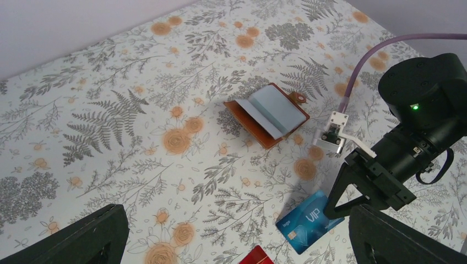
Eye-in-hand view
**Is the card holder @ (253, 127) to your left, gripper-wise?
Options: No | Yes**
No

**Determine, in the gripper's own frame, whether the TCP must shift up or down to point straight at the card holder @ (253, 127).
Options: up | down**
down

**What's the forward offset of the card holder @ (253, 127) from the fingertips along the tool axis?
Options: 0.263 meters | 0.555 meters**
0.263 meters

